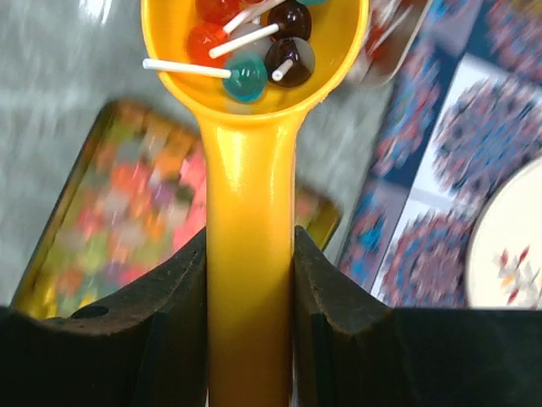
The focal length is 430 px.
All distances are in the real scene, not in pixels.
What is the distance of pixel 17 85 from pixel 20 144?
0.133ft

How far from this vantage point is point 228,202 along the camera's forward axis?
0.105 metres

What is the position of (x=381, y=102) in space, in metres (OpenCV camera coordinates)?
(0.087, -0.080, 0.337)

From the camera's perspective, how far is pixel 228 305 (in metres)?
0.107

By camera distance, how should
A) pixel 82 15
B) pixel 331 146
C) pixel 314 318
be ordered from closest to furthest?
pixel 314 318 < pixel 82 15 < pixel 331 146

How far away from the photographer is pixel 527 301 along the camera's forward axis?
0.394 metres

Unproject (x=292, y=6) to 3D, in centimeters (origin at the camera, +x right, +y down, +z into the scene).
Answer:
(0.6, -5.5, 11.7)

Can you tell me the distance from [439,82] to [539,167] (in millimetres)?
121

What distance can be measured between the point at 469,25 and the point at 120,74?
27.0 centimetres

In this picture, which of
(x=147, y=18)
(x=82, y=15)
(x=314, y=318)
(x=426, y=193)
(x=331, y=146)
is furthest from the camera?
(x=426, y=193)

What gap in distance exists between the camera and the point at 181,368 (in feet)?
0.271

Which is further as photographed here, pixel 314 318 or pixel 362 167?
pixel 362 167

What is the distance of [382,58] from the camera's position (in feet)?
1.005

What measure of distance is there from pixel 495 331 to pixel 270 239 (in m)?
0.076

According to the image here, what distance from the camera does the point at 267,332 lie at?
0.108 m

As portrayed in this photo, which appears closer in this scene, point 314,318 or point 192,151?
point 314,318

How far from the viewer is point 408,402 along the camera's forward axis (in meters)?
0.030

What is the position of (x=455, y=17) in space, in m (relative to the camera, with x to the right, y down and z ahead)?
(0.143, -0.145, 0.325)

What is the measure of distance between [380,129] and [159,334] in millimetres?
302

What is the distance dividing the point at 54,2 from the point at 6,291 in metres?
0.209

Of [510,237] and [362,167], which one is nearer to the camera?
[362,167]

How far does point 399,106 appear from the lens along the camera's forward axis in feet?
1.066

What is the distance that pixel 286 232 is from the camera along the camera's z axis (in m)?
0.109
